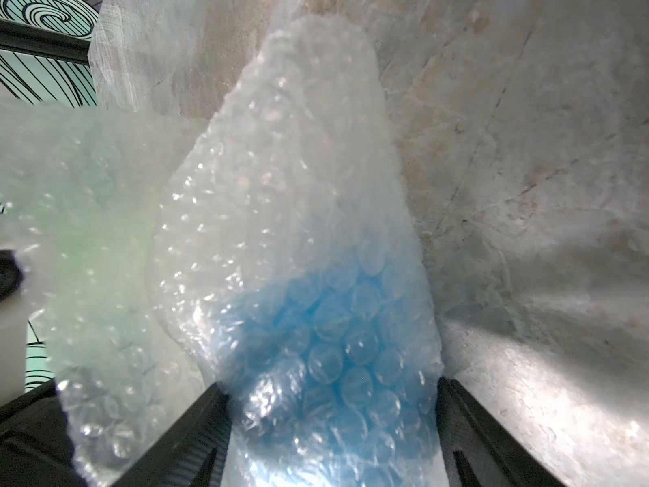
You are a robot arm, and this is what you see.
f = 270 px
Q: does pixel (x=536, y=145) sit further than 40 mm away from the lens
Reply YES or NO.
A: YES
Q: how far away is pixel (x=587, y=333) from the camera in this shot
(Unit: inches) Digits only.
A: 3.3
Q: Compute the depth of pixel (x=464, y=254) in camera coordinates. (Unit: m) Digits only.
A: 0.106
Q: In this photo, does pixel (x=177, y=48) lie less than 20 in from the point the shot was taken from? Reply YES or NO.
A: YES
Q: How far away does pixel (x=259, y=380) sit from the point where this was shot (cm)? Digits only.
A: 8.3
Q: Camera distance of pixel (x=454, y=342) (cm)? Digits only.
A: 11.5
